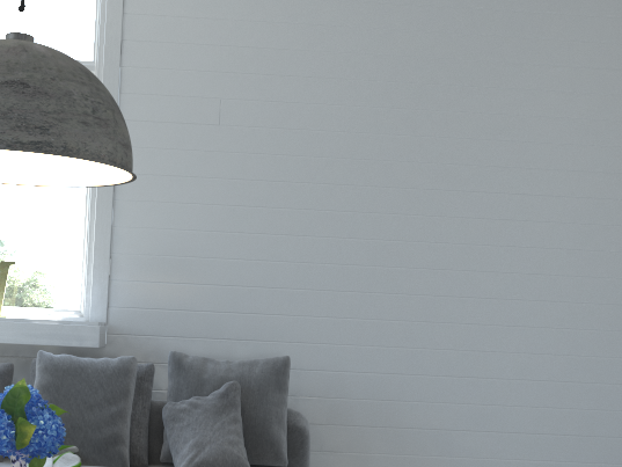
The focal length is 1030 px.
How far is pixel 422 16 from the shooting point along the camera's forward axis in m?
5.89

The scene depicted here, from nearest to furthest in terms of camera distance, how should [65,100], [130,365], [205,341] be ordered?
1. [65,100]
2. [130,365]
3. [205,341]

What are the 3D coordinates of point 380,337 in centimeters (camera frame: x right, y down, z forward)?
(39, 58, 570)

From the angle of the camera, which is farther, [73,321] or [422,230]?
[422,230]

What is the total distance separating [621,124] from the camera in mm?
5928

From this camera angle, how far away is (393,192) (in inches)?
228

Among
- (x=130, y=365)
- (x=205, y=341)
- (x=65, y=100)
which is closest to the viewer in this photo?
(x=65, y=100)

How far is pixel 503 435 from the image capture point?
5.71 m

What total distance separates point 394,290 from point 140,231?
1443 millimetres

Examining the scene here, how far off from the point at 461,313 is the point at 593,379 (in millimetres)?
830

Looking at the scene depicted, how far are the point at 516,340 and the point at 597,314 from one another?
483 mm

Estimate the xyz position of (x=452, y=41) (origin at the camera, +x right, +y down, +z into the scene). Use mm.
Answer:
(791, -1076, 5889)

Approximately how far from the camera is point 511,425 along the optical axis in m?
5.72

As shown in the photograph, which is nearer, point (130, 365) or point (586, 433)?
point (130, 365)

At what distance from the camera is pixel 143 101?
5.71 metres

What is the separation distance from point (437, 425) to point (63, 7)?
123 inches

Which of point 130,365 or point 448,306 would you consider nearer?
point 130,365

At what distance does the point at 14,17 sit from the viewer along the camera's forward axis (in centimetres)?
576

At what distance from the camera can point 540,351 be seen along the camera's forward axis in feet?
18.9

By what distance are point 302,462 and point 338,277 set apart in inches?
42.6

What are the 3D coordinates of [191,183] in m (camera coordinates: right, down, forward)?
(-0.66, -0.27, 5.69)

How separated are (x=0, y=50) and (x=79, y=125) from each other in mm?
255

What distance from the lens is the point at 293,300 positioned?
5.68m
